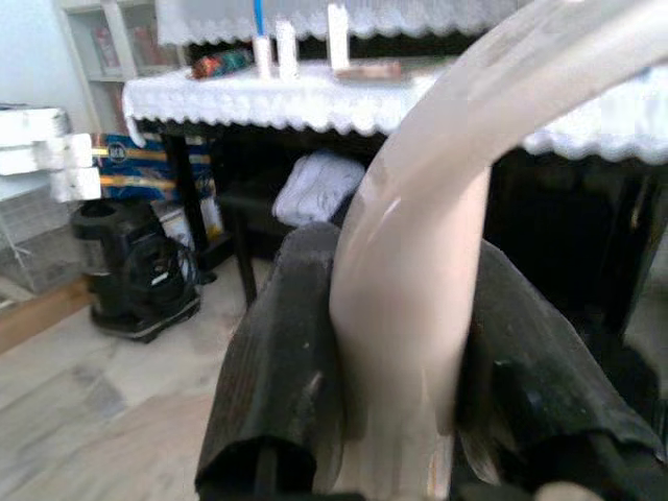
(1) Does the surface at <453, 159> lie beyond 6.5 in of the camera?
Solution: No
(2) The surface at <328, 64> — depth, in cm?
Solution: The surface at <328, 64> sits about 102.4 cm away.
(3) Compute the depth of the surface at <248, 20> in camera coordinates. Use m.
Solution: Depth: 1.118 m.
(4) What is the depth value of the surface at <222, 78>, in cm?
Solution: Looks like 101.5 cm.
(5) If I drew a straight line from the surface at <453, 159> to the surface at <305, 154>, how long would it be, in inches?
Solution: Looks like 38.0 in.
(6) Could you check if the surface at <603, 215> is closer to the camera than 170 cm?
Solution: Yes
